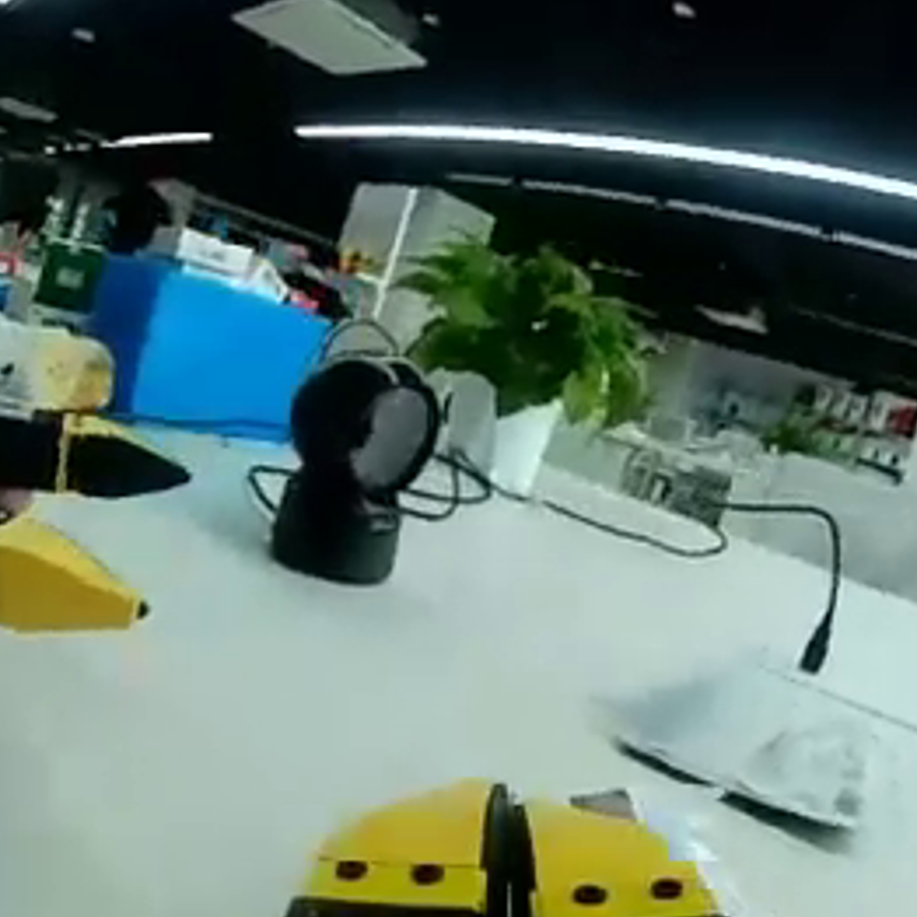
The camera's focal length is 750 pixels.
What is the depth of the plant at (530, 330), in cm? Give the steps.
True span ≈ 26.7 cm
Edge pixels: (435, 321), (644, 342)
Apparent span = √((644 - 435)² + (342 - 321)²) = 210 px
Depth = focal length × true span / apparent span = 750 × 26.7 / 210 = 95.4 cm
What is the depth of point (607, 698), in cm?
37.8
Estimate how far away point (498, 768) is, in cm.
27.7
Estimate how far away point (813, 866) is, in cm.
24.9
